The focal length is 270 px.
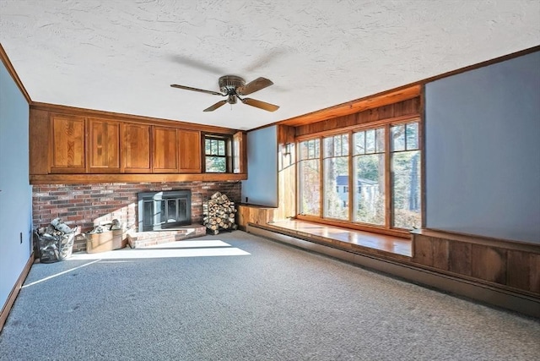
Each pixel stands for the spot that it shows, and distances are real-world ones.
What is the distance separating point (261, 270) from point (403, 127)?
9.56ft

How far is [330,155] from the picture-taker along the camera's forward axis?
5.12m

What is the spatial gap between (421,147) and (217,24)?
8.92 feet

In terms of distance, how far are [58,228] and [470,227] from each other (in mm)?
5548

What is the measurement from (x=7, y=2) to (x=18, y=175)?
89.8 inches

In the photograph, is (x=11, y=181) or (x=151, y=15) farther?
(x=11, y=181)

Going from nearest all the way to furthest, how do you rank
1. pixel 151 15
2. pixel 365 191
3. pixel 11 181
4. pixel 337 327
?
pixel 151 15
pixel 337 327
pixel 11 181
pixel 365 191

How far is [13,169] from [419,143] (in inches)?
196

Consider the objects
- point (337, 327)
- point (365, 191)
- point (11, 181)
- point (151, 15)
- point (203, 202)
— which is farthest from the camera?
point (203, 202)

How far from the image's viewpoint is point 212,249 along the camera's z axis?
464 cm

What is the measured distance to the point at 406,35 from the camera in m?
2.20

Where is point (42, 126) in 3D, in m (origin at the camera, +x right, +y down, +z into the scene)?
(-3.40, -0.81, 4.06)

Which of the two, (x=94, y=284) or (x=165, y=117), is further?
(x=165, y=117)

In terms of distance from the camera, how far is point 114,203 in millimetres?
5000

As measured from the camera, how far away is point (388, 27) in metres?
2.10

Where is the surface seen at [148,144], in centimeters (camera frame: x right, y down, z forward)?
(-226, -68, 507)

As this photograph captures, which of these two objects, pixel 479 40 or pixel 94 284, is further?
pixel 94 284

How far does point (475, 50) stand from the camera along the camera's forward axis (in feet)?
8.13

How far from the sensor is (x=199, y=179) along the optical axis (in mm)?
5695

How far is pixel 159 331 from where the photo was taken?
220 cm

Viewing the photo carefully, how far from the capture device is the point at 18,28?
2.02 metres

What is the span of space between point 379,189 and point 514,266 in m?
2.00

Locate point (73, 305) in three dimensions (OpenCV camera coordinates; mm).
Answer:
(-1924, 1225, 2660)
